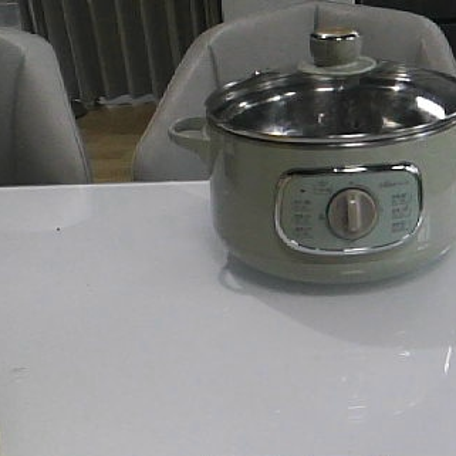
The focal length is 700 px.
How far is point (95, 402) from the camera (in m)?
0.501
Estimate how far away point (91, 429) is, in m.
0.477
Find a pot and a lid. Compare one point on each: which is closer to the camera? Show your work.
Pot: at (337, 156), depth: about 53.4 cm
Lid: at (387, 98), depth: about 60.0 cm
Compare the depths: 53.4 < 60.0
Answer: pot
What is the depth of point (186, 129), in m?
0.640
